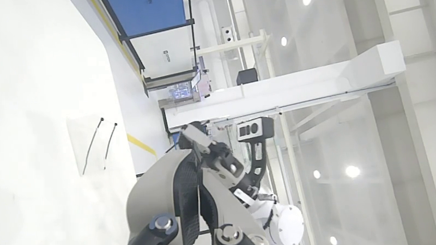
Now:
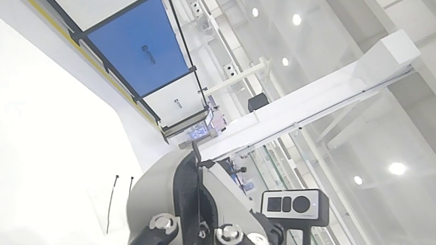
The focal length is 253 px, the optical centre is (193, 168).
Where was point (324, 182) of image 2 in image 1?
[287, 169]
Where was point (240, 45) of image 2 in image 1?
[243, 9]
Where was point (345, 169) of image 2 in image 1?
[308, 162]
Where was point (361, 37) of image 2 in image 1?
[360, 38]
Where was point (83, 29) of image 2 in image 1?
out of view
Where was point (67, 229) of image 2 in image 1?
[42, 163]
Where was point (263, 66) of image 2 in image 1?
[262, 39]
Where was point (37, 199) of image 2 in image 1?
[16, 126]
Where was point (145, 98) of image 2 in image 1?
[133, 40]
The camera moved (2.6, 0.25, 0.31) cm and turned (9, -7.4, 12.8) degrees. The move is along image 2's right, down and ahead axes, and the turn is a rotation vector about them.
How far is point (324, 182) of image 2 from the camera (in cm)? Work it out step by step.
In image 1: (287, 169)
Lens distortion: small
Without the rotation = (287, 169) rotated by (-9, 7.4, -12.8) degrees = (329, 184)
Shift in x = 329 - 324 = 5 px, too small to triangulate
Depth by eye ≈ 478.8 cm
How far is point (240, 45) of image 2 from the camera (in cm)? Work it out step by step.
In image 1: (243, 9)
Lens distortion: small
Without the rotation = (243, 9) rotated by (-9, 7.4, -12.8) degrees = (241, 47)
Shift in y = 47 - 45 = 2 px, too small to triangulate
Depth by eye ≈ 514.1 cm
